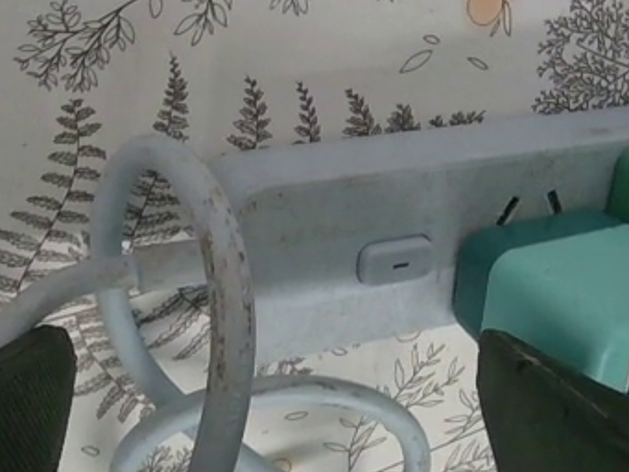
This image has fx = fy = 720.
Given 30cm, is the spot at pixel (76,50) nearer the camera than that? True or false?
True
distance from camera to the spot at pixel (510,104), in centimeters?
The depth is 19.6cm.
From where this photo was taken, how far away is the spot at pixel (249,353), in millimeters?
Depth: 112mm.
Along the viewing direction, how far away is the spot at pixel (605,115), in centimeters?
Approximately 19.6cm.
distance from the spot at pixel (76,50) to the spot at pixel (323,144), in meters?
Looks like 0.057m.
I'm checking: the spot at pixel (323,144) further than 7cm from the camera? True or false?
True
